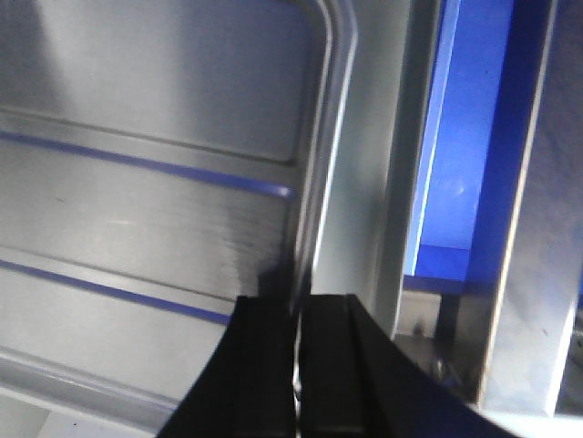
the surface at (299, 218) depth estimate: 13 cm.
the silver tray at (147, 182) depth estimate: 13 cm.
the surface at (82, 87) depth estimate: 13 cm.
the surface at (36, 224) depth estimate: 14 cm.
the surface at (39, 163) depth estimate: 14 cm.
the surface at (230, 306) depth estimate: 14 cm.
